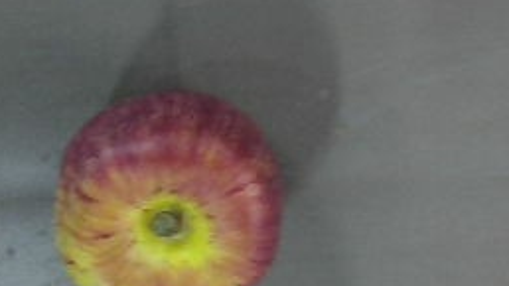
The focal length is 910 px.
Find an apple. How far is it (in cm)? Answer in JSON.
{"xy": [170, 182], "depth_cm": 25.7}
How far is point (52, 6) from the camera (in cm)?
30.9
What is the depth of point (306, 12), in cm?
31.0
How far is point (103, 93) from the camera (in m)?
0.314
